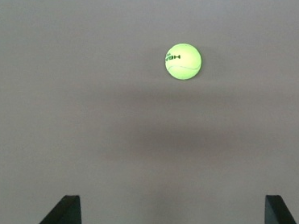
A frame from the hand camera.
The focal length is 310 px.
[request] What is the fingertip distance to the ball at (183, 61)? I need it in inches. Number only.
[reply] 15.6
